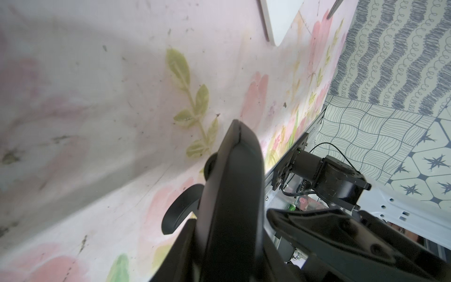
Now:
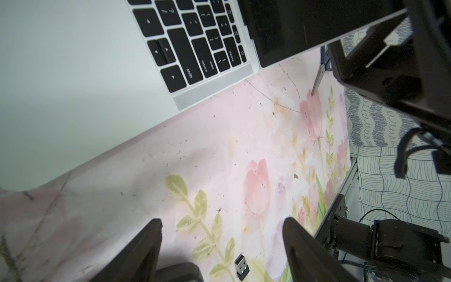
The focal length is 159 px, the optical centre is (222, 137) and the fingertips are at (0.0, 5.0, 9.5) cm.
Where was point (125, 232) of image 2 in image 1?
[113, 106]
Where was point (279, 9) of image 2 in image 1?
out of view
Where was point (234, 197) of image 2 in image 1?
[233, 106]
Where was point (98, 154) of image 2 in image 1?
out of view
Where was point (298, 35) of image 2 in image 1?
out of view
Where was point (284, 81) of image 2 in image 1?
out of view
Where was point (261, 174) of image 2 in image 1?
[261, 91]
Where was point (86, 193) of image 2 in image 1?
[42, 21]
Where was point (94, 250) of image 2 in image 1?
[69, 118]
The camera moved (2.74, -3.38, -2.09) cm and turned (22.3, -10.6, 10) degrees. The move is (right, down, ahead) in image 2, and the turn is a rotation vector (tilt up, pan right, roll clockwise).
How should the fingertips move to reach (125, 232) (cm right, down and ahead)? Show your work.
In image 1: (113, 106)
Lens distortion: small, but non-square pixels can throw off triangulation
Depth ≈ 10.9 cm
Right of the camera ≈ -6.7 cm
Down from the camera ≈ 6.1 cm
Offset = (right, down, depth) - fingertips = (-6.7, 6.1, 10.9) - (0.0, 5.0, 9.5) = (-6.7, 1.1, 1.4) cm
Would closing now pinch that exact spot? no
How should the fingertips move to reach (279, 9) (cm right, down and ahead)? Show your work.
In image 1: out of view, so can't triangulate
Depth ≈ 15.8 cm
Right of the camera ≈ 5.7 cm
Down from the camera ≈ -11.9 cm
Offset = (right, down, depth) - fingertips = (5.7, -11.9, 15.8) - (0.0, 5.0, 9.5) = (5.7, -16.9, 6.3) cm
Would closing now pinch that exact spot? no
